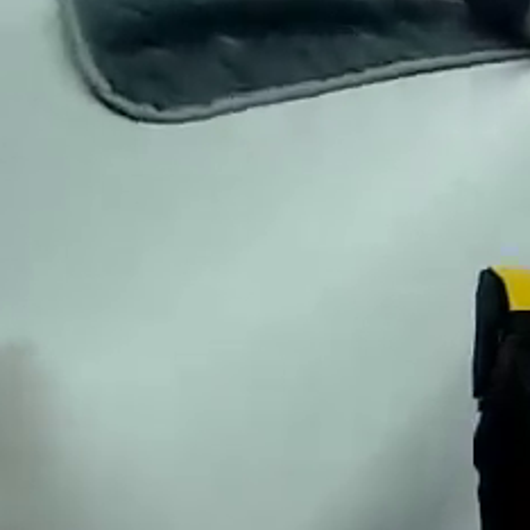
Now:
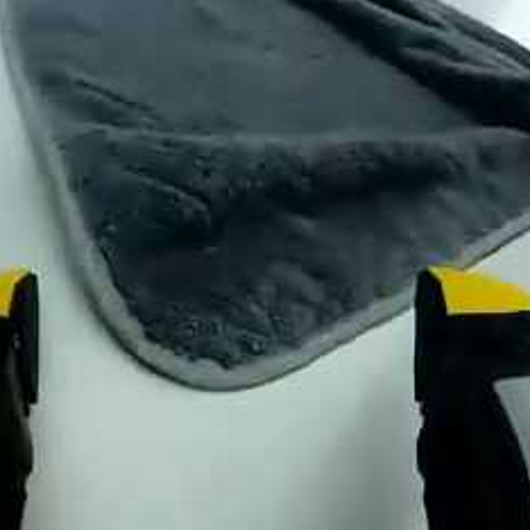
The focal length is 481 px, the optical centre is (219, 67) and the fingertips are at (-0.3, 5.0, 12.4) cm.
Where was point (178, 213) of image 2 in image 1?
[152, 32]
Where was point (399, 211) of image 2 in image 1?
[312, 39]
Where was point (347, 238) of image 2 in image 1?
[269, 53]
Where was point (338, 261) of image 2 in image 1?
[256, 64]
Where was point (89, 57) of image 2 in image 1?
out of view
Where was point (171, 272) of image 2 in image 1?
[141, 63]
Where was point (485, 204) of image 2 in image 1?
[398, 45]
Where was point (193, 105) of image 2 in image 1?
out of view
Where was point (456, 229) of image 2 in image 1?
[360, 55]
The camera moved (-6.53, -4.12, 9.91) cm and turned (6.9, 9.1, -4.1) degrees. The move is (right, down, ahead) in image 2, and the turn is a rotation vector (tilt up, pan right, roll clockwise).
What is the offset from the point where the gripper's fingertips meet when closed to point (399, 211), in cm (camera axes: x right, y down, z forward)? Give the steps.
Same point in image 1: (312, 39)
Lens distortion: too large to triangulate
Depth by eye ~ 18.8 cm
Right of the camera ~ 7.7 cm
Down from the camera ~ 6.2 cm
From the fingertips = (right, down, depth) - fingertips = (7.7, 6.2, 18.8) - (-0.3, 5.0, 12.4) = (8.0, 1.2, 6.4) cm
If I closed now, would that point be between the fingertips? no
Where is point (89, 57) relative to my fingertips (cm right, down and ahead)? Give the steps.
Same point in image 1: out of view, so can't triangulate
Depth by eye ~ 22.9 cm
Right of the camera = (x - centre x) * depth / focal length = (89 - 219) * 22.9 / 481 = -6.2 cm
Down from the camera = (y - centre y) * depth / focal length = (57 - 67) * 22.9 / 481 = -0.5 cm
From the fingertips = (right, down, depth) - fingertips = (-6.2, -0.5, 22.9) - (-0.3, 5.0, 12.4) = (-5.9, -5.5, 10.5) cm
If I closed now, would that point be between the fingertips? no
